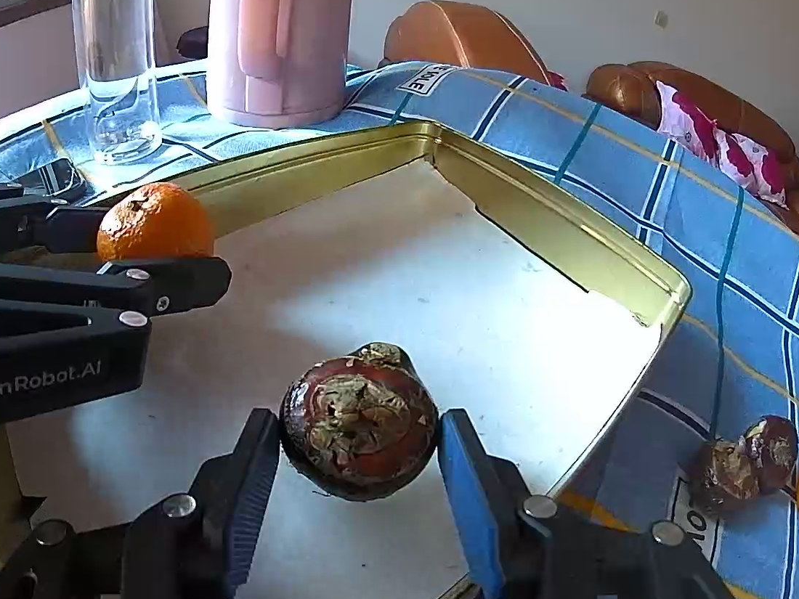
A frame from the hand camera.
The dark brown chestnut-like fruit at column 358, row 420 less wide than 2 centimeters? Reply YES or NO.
NO.
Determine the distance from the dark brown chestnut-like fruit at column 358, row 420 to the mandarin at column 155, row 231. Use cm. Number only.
9.4
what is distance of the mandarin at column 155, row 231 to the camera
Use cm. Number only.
14.1
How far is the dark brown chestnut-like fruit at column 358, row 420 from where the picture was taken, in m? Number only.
0.109
